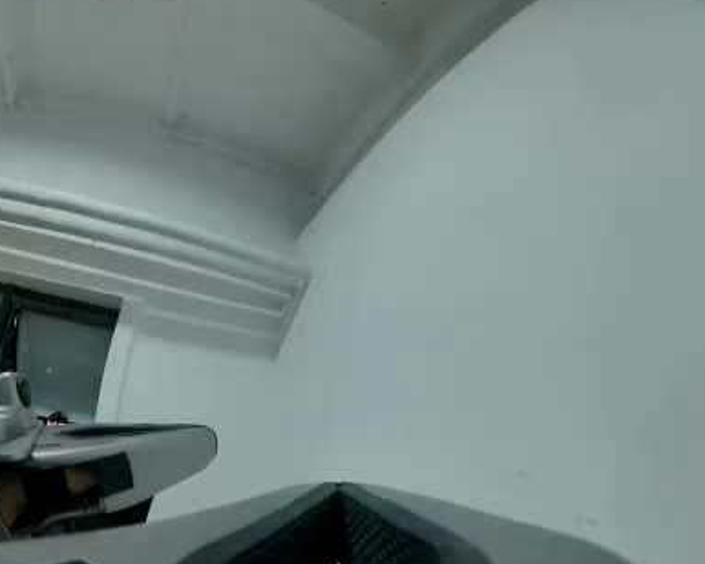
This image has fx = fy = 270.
For my depth test, please say which of pixel (273, 176) and pixel (444, 331) is the farther object. Looking at pixel (273, 176) and pixel (444, 331), the one further back is pixel (273, 176).
For my depth test, please say which of pixel (236, 143) and pixel (349, 298) is the farther object. Looking at pixel (236, 143) and pixel (349, 298), the one further back is pixel (236, 143).
For my depth test, please say which of pixel (179, 375) and pixel (232, 353) is the farther object. Looking at pixel (179, 375) and pixel (232, 353), the one further back is pixel (232, 353).
